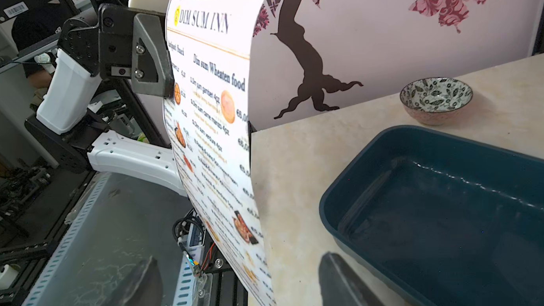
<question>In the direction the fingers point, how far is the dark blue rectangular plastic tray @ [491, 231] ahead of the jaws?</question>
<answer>20.1 cm</answer>
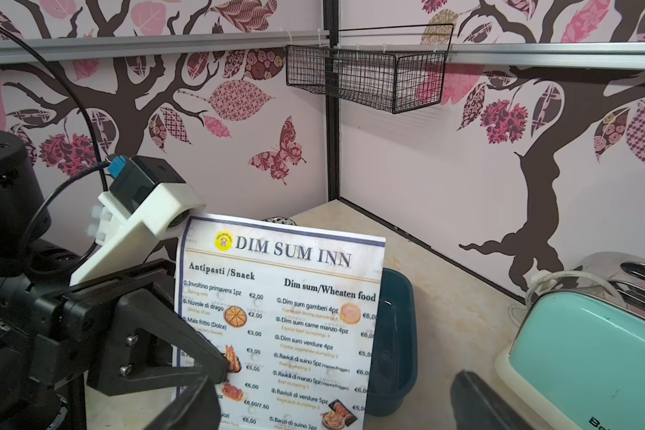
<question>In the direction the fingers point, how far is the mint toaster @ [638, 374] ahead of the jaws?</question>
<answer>15.0 cm</answer>
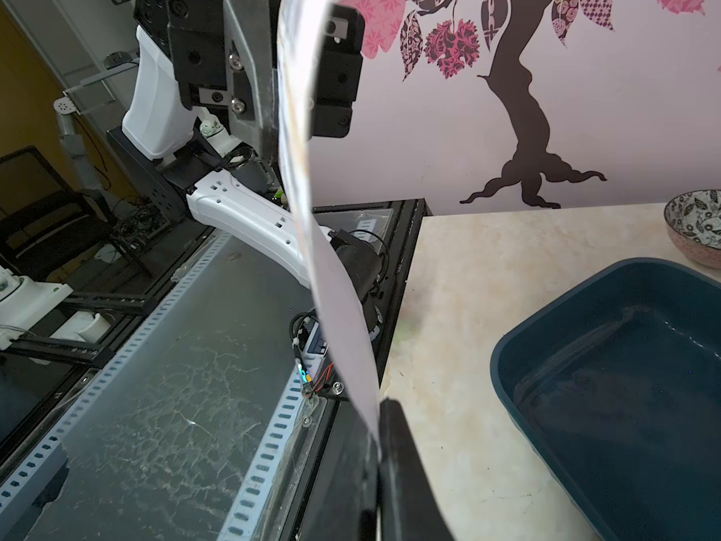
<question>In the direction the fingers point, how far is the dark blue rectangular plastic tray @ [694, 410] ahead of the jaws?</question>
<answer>15.4 cm</answer>
